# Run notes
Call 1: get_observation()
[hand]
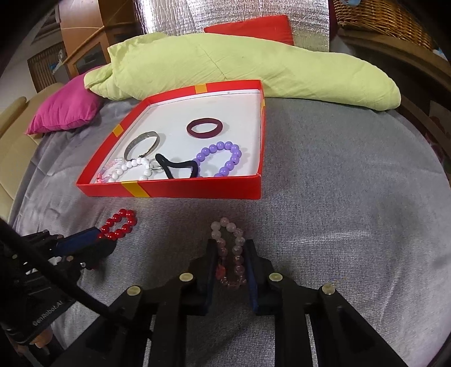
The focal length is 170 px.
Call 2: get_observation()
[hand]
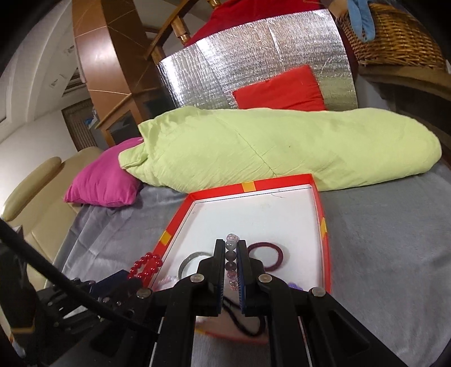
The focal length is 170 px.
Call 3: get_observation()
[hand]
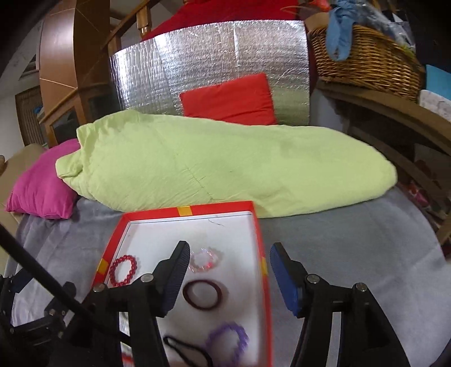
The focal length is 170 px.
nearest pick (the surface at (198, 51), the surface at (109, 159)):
The surface at (109, 159).
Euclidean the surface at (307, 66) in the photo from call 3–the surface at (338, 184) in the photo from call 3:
68.2 centimetres.
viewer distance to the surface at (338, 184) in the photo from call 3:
26.4 centimetres.
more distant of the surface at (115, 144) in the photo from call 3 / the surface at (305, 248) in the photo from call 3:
The surface at (115, 144) in the photo from call 3.
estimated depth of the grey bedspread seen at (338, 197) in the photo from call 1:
14.5 centimetres.
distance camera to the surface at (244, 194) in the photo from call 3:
29.5 centimetres.
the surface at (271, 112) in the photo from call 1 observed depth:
25.2 centimetres.
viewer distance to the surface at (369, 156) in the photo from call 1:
17.4 centimetres.
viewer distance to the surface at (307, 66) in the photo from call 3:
56.8 centimetres.
